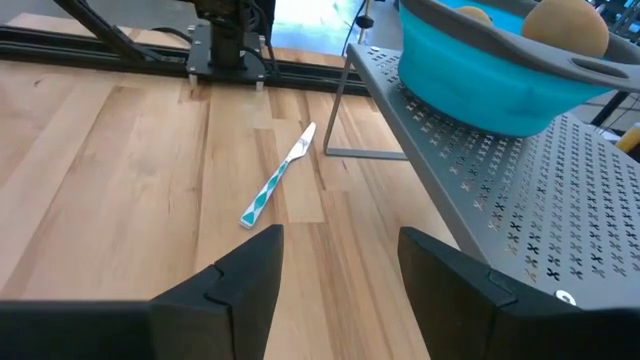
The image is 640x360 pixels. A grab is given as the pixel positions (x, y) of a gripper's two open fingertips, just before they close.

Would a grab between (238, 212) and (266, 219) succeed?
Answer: Yes

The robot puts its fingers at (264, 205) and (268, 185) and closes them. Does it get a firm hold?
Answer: No

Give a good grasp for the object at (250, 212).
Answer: [[254, 189], [279, 198]]

